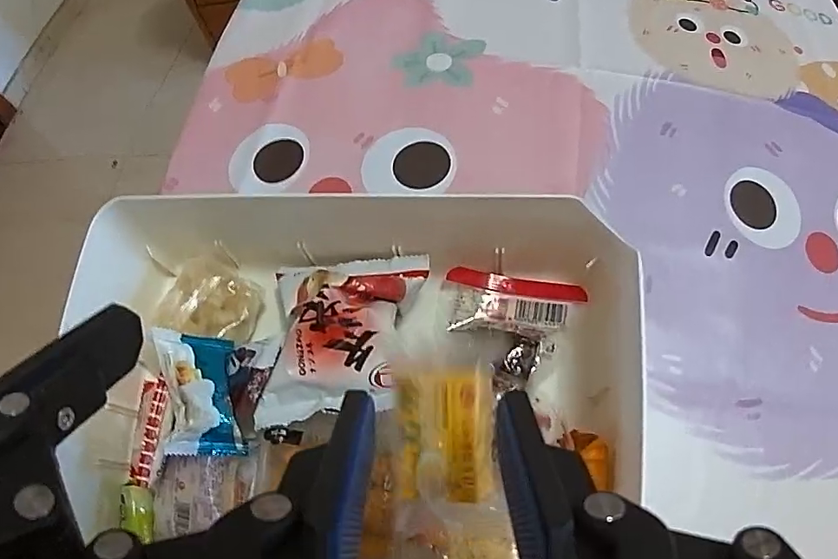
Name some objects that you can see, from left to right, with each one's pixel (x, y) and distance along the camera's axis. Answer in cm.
white red snack bag: [152, 425], 25.5 cm
blue snack packet: [197, 371], 26.1 cm
beige wrapped cracker: [206, 297], 31.7 cm
white red snack bag: [337, 339], 26.1 cm
white red snack bag: [520, 306], 30.8 cm

